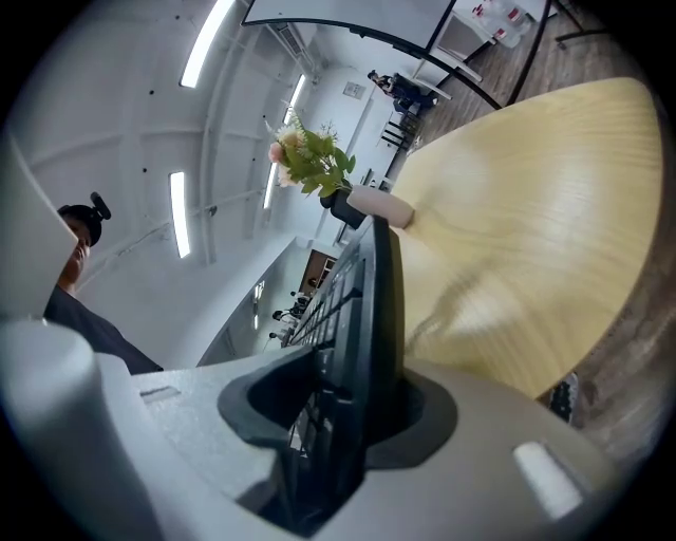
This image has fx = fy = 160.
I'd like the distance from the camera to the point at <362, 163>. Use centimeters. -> Around 416.6 centimeters
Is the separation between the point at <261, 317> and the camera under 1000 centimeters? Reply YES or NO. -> YES
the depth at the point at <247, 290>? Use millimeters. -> Around 3616 millimeters
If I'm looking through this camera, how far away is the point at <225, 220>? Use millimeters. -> Around 3385 millimeters
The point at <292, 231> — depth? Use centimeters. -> Around 555.0 centimeters
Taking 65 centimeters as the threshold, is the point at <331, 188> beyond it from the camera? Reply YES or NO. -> NO
